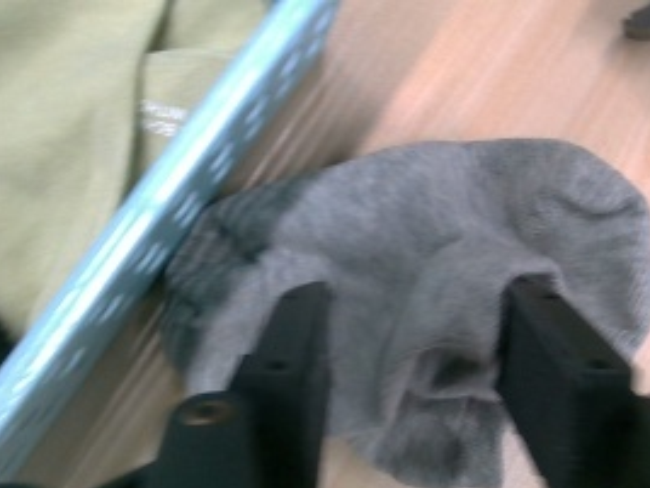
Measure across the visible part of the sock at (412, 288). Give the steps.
True span ≈ 9.8 cm
Endpoints: (412, 144), (412, 484)
Apparent span = 484 − 144 = 340 px
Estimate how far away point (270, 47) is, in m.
0.086
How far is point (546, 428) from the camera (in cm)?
8.3
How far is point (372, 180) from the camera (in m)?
0.140
